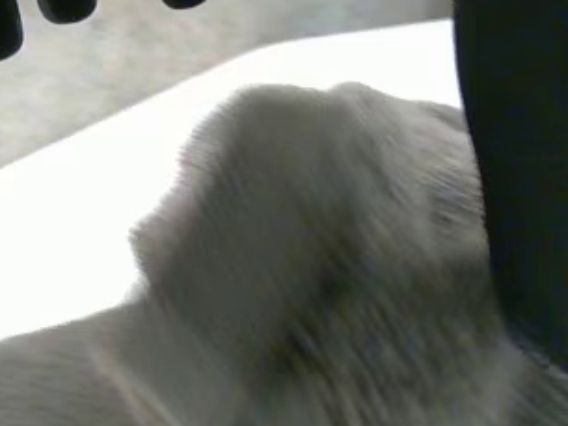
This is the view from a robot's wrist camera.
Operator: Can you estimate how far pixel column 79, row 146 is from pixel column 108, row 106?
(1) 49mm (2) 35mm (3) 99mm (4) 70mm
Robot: 3
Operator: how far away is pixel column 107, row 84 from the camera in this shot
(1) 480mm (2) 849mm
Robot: 2
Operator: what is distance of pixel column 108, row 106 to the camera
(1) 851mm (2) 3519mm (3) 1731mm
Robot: 1
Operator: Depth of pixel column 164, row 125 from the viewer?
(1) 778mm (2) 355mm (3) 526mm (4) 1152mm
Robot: 1
